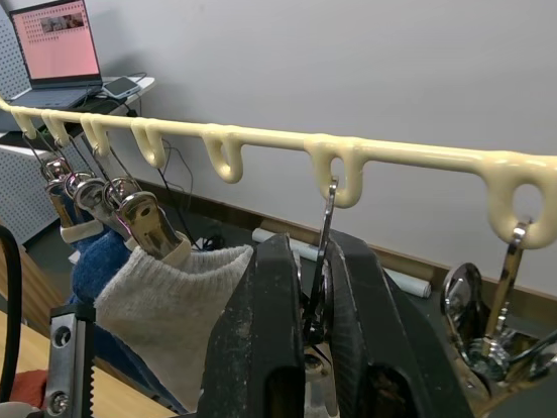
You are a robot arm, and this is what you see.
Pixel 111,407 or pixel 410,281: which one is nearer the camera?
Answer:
Pixel 111,407.
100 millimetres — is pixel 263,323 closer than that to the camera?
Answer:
Yes.
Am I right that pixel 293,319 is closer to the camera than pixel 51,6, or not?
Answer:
Yes.
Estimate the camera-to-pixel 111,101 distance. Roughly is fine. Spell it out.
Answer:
One thousand eleven millimetres.
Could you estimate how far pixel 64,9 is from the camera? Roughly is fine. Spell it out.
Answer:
One thousand fifty-nine millimetres.
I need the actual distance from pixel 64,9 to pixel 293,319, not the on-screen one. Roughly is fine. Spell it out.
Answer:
One thousand two hundred ninety-one millimetres.
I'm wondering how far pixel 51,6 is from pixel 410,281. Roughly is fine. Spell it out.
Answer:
One thousand two hundred sixty-one millimetres.
